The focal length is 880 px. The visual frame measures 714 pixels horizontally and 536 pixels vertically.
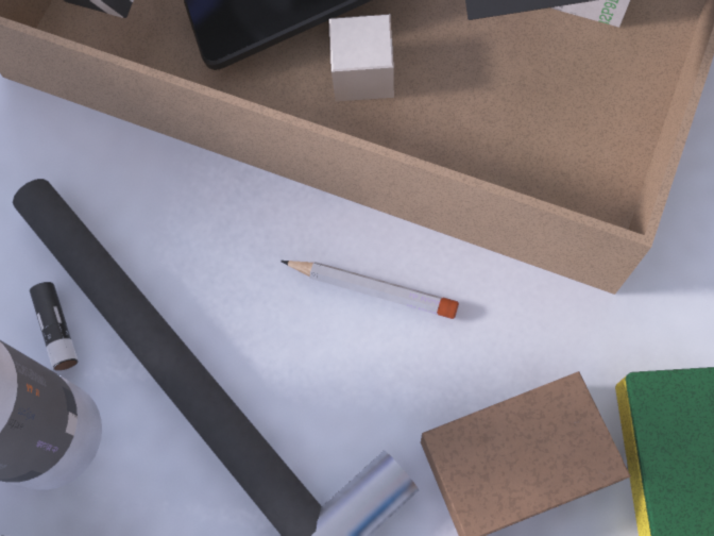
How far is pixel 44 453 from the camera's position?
417 millimetres

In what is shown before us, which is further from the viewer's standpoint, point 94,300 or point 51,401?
point 94,300

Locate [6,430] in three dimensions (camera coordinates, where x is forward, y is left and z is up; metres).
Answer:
(0.371, 0.149, -0.069)

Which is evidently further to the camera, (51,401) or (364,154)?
(364,154)

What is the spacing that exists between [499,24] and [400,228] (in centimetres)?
14.8

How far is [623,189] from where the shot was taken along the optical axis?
512 millimetres

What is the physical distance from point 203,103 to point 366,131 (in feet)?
0.346

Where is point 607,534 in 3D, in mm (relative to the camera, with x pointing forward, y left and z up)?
(453, -127, -135)

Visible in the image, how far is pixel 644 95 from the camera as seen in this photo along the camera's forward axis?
1.742 ft

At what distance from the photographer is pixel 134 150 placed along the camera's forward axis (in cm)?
53.8

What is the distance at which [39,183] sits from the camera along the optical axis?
508 millimetres

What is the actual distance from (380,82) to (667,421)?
0.802ft

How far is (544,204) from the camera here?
433mm

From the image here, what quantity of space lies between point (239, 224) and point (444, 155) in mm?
128

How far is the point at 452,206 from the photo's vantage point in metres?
0.471

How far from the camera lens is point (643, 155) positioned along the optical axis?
1.699 feet
